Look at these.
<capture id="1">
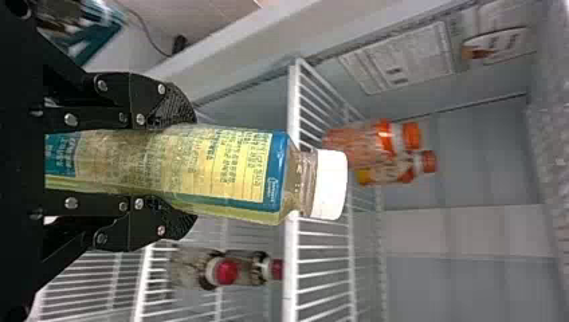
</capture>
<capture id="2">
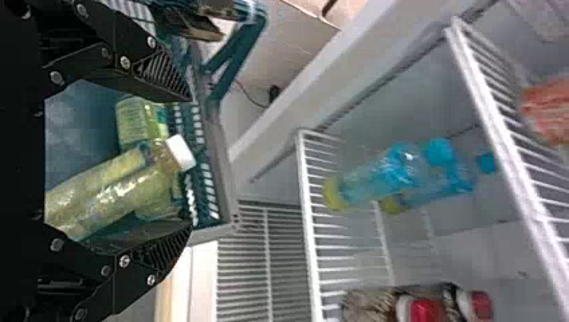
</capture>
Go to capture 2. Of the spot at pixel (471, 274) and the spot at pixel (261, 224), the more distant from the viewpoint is the spot at pixel (261, 224).
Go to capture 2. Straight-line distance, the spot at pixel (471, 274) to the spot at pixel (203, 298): 64 cm.
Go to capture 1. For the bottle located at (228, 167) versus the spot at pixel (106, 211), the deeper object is the bottle located at (228, 167).
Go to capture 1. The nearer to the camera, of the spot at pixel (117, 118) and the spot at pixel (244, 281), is the spot at pixel (117, 118).
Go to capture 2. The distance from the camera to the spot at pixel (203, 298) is 78 cm.
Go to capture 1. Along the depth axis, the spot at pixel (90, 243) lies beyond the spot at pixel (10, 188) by 4 cm.
